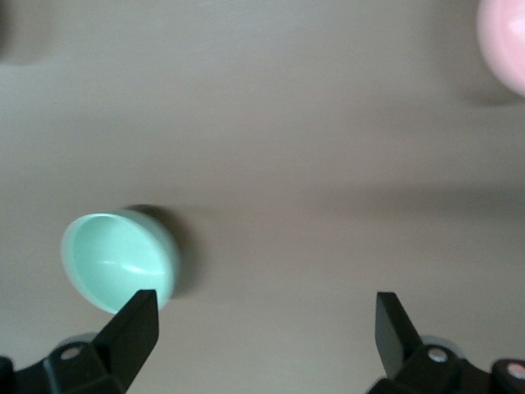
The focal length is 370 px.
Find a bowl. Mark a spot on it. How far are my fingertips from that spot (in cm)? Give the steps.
Where the fingertips would meet: pixel (270, 300), depth ≈ 16.4 cm
Bowl: pixel (118, 254), depth ≈ 46.5 cm
Forward = object depth − fingertip depth = 46.5 − 16.4 = 30.1 cm
Right of the fingertips ≈ -21.2 cm
Down from the fingertips ≈ 5.3 cm
Total distance = √(forward² + right² + down²) = √(30.1² + (-21.2)² + 5.3²) = 37.2 cm
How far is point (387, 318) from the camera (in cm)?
13.0
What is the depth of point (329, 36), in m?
0.354
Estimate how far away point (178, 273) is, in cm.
45.5
